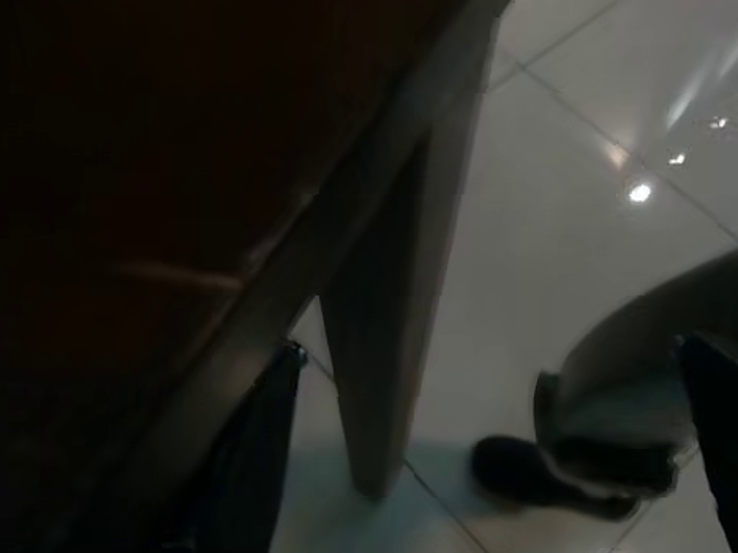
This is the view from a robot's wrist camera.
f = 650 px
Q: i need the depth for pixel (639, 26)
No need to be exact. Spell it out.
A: Eight hundred seventy-four millimetres
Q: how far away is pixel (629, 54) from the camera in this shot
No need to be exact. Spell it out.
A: Eight hundred fifty-five millimetres
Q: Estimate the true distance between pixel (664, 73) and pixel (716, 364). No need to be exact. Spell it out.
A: Eight hundred seventy-five millimetres
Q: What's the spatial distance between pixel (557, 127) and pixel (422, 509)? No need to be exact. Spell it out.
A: Four hundred ninety-five millimetres
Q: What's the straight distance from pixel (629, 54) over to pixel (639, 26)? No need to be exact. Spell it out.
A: Fifty-six millimetres
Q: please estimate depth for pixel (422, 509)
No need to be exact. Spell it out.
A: Six hundred thirty-two millimetres
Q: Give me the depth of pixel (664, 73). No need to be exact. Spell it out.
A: Eight hundred forty-one millimetres
